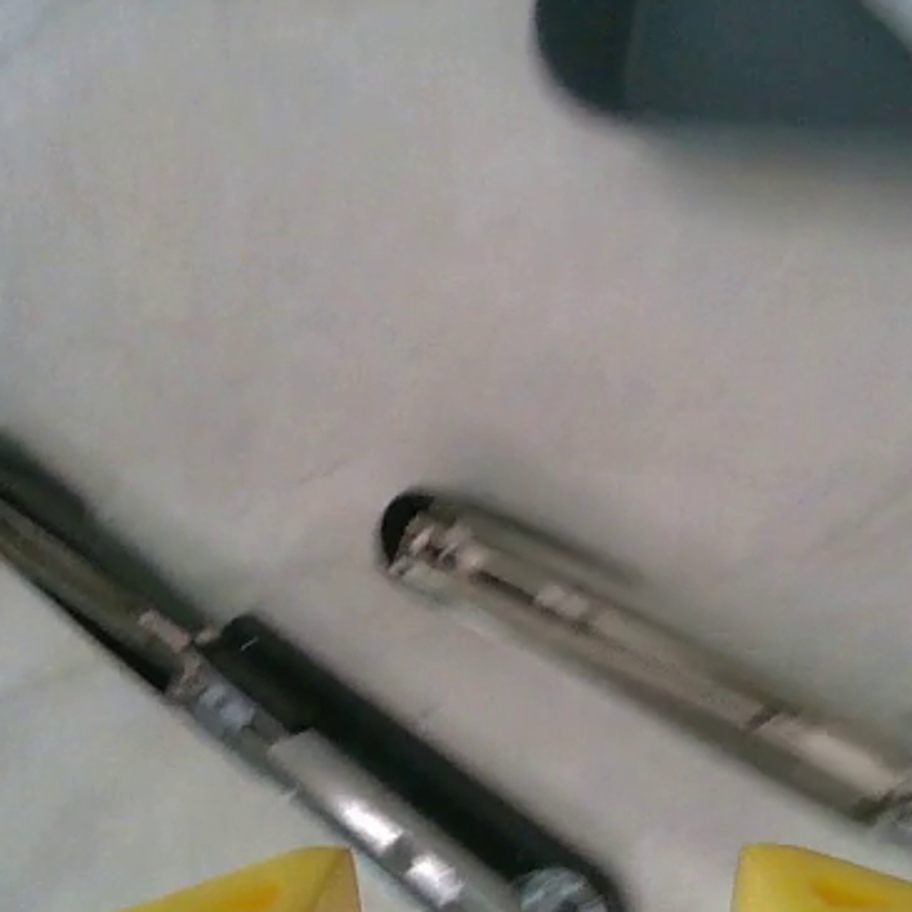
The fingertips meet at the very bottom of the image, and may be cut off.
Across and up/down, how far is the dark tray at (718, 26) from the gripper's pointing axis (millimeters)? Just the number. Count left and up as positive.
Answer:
[-45, 78]
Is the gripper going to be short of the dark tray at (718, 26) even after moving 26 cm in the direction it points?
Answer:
Nope
